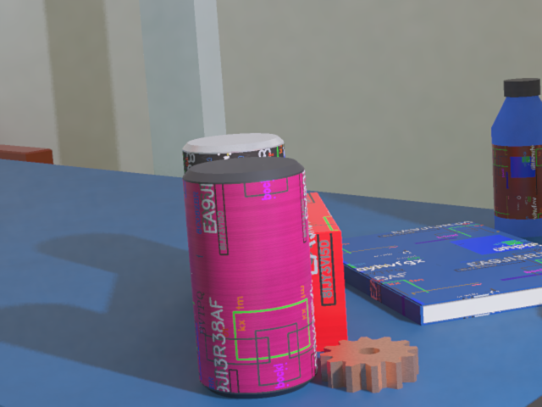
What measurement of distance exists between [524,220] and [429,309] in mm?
255

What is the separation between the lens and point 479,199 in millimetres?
3533

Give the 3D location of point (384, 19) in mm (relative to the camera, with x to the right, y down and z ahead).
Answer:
(324, -526, 3330)

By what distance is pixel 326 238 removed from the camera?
2.229 ft

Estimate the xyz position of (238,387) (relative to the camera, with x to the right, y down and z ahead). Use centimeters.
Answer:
(-1.7, 9.7, 61.6)

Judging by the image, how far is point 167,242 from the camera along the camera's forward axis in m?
1.043

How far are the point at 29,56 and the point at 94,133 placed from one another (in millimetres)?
262

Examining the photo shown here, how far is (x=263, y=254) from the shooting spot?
23.72 inches

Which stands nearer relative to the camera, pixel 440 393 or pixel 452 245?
pixel 440 393

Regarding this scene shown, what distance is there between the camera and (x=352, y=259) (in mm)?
862

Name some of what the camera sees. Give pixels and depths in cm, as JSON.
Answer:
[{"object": "can", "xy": [251, 275], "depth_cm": 60.3}, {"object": "gear", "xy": [369, 365], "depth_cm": 61.6}]

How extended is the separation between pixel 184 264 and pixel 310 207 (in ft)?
0.707

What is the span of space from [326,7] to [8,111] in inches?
36.71

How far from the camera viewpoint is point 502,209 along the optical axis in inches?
38.10

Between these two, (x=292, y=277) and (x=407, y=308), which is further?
(x=407, y=308)

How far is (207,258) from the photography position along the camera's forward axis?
61.0 cm

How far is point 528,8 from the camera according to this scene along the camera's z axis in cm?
350.4

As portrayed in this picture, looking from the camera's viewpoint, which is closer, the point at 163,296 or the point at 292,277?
the point at 292,277
